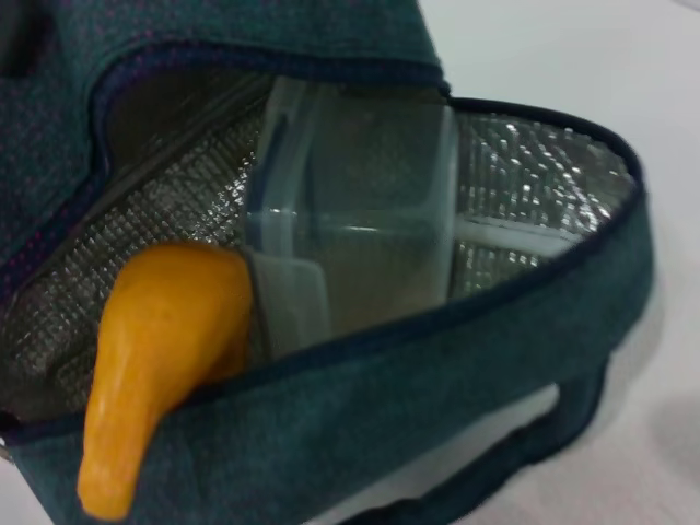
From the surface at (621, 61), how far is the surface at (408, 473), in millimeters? 263 mm
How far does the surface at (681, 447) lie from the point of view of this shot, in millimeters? 264 mm
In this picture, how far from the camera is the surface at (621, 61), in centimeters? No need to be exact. 38 cm
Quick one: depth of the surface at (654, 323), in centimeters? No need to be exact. 29 cm
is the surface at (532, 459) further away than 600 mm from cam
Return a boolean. False
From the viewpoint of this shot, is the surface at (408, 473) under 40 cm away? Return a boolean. True
